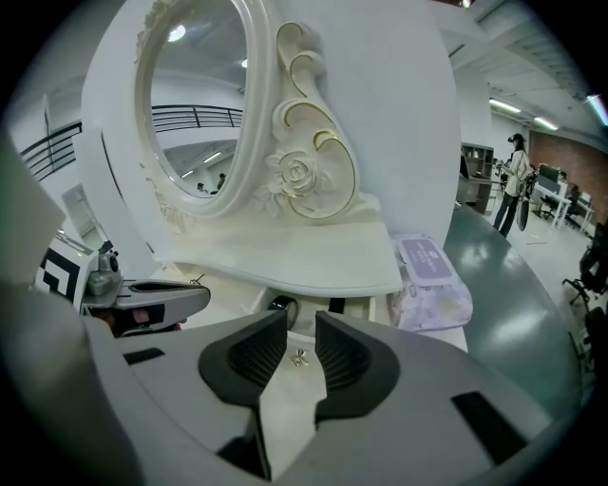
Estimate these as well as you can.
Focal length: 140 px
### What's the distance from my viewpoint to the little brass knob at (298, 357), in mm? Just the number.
131

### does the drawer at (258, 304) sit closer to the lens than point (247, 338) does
nope

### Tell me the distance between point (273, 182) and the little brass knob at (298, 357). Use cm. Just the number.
25.5

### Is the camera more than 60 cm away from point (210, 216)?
nope

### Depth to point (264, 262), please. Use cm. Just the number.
20.6

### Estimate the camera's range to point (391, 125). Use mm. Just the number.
153

